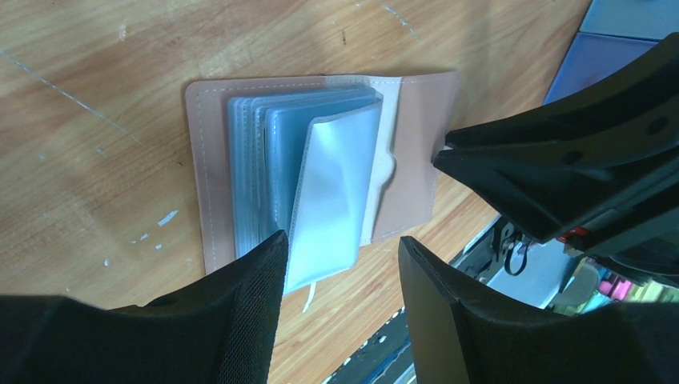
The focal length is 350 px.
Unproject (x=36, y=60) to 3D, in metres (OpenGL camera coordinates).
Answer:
(-0.084, 0.037, -0.093)

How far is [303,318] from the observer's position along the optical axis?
0.224m

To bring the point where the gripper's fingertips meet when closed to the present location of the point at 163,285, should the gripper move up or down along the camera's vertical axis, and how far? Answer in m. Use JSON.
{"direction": "down", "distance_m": 0.020}

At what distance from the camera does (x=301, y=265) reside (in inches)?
6.56

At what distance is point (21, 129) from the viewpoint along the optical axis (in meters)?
0.097

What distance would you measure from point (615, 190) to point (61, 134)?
21.4cm

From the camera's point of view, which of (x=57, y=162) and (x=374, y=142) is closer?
(x=57, y=162)

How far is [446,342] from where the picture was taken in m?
0.078

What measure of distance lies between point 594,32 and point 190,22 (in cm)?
31.2

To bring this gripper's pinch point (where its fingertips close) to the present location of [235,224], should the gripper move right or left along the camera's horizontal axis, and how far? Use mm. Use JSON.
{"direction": "left", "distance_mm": 49}

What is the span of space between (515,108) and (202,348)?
0.952 feet

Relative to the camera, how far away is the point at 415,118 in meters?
0.204

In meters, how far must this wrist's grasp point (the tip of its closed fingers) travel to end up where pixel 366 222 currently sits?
0.069

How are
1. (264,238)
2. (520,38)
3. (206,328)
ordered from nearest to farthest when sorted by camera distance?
(206,328)
(264,238)
(520,38)

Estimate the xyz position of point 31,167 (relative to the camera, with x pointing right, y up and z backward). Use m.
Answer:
(-0.094, 0.008, -0.103)

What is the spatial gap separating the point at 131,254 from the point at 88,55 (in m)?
0.073

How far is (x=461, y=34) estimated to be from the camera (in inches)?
7.80

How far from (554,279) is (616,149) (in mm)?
700

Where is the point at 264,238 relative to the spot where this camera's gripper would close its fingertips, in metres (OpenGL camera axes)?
(-0.035, 0.000, -0.002)

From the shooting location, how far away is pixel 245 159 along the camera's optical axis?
0.135m

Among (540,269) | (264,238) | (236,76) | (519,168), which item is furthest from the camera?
(540,269)

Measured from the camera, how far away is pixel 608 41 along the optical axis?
0.889 feet

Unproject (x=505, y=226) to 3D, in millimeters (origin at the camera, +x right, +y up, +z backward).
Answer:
(170, -32, -366)

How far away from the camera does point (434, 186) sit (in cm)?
25.2

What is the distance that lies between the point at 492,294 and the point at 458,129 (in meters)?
0.176

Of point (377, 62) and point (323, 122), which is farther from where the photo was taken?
point (377, 62)

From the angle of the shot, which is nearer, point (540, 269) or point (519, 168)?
point (519, 168)
